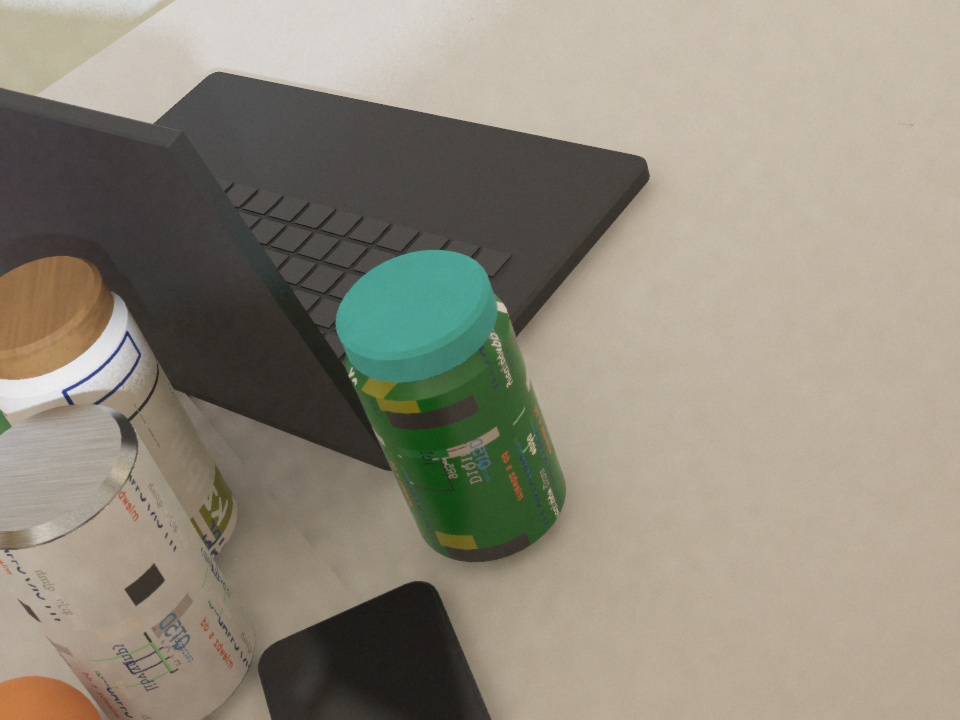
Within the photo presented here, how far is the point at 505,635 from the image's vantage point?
581mm

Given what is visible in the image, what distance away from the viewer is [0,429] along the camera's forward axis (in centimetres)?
66.3

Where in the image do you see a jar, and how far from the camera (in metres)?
[452,404], 0.545 metres

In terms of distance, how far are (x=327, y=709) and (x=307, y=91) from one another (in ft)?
1.397

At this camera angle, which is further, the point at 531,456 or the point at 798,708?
the point at 531,456

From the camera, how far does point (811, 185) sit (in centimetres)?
72.3

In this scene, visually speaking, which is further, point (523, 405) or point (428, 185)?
point (428, 185)

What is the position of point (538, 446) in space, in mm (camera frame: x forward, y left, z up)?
(586, -22, -33)

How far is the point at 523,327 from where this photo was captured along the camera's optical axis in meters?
0.698

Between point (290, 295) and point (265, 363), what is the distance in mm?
66

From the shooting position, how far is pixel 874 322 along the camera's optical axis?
2.126ft

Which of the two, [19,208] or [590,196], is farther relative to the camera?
[590,196]

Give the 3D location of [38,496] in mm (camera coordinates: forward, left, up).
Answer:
(518, 149, -46)

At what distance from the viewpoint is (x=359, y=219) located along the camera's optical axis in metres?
0.775

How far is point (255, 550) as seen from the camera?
2.118 feet

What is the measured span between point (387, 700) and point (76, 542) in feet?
0.424

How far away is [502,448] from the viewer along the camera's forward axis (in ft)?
1.861

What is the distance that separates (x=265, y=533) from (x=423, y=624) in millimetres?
102
